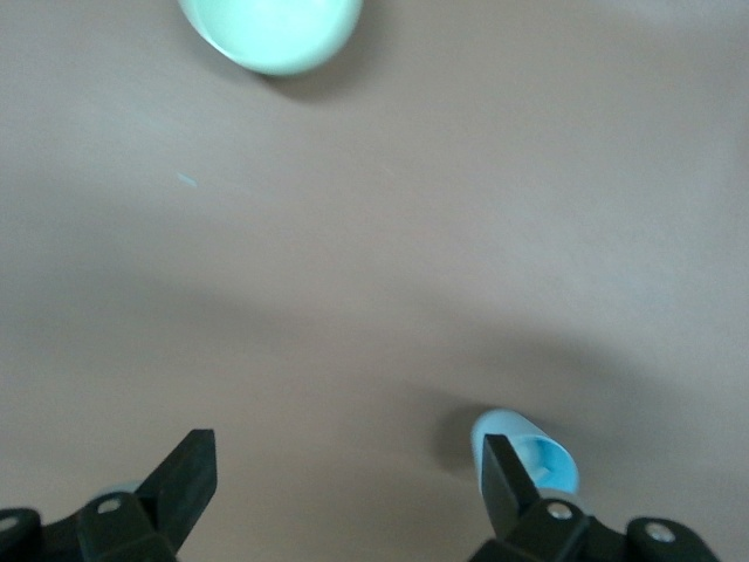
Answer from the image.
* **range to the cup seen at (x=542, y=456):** 42.2 centimeters
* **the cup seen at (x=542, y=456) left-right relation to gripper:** Right
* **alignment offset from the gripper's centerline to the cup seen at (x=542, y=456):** Right: 16.3 centimeters / down: 11.9 centimeters
